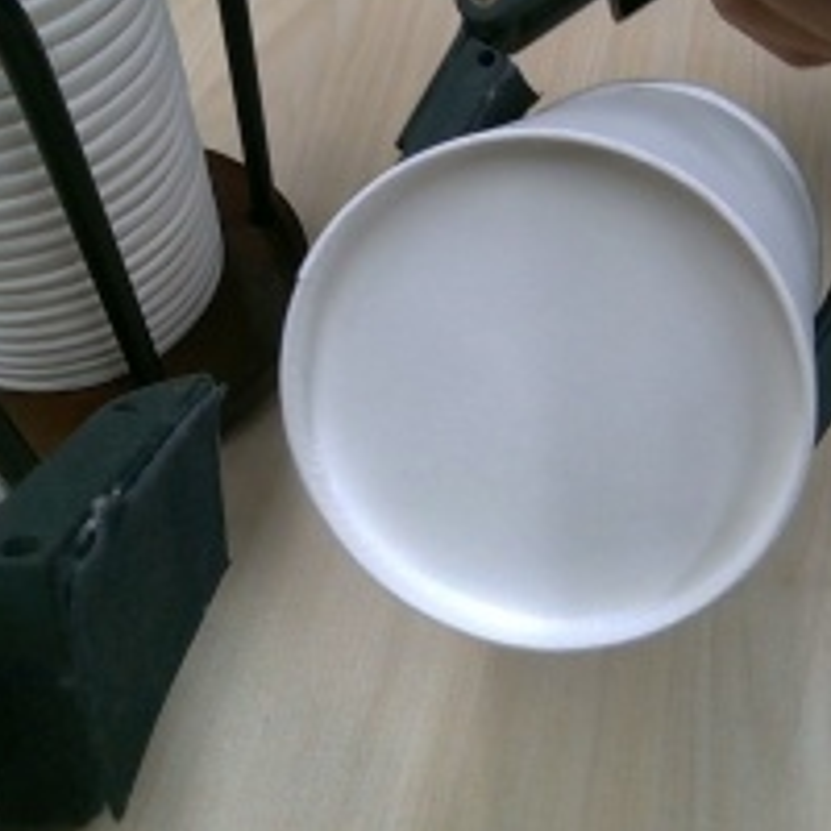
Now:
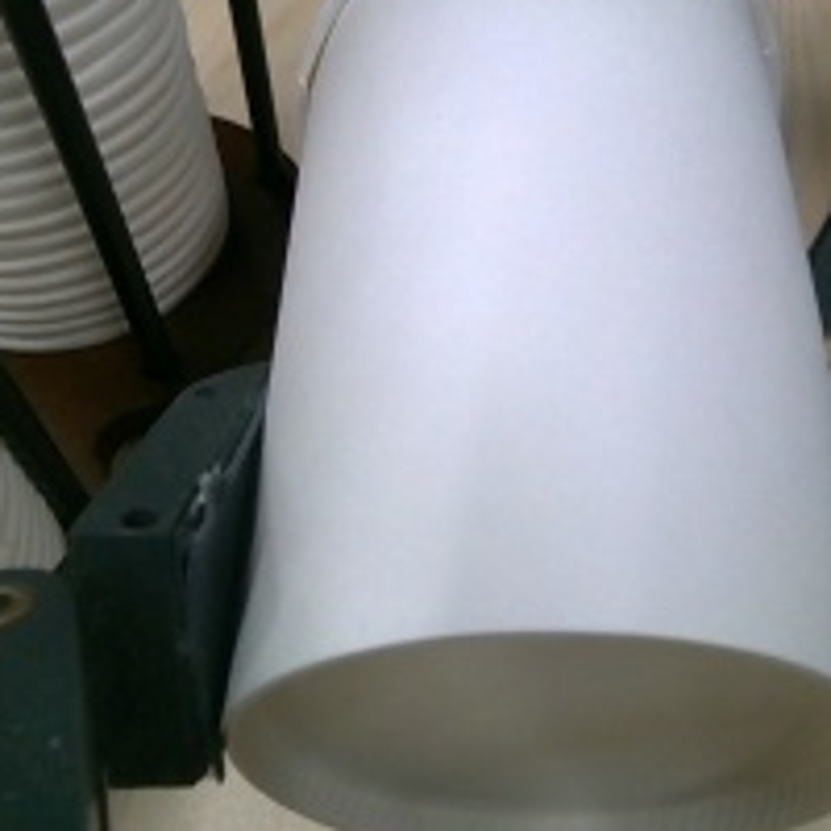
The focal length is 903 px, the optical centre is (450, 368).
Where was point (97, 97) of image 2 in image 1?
[105, 163]
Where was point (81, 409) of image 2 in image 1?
hidden
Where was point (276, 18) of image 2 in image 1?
[265, 39]
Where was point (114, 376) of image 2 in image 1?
hidden
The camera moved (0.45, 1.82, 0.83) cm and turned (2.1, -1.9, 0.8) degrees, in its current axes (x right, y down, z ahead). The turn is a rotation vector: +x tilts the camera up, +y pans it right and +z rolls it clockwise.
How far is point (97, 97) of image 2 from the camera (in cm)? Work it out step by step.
Match in image 1: (105, 163)
Lens distortion: small
Without the rotation = (105, 163) rotated by (-2.1, 1.9, -0.8) degrees = (139, 204)
Disparity in y = 204 - 97 = 107 px
Pixels from centre = 204 - 368 = -164 px
Depth = (focal length * move down - pixels from centre * move ahead) / disparity = (903 * 1.82 - (-164) * 0.83) / 107 = (1643.46 - (-136.12)) / 107 = 1779.58 / 107 = 16.6 cm
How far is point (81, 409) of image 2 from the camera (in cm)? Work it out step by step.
Match in image 1: hidden, so can't triangulate
Depth ≈ 19.3 cm
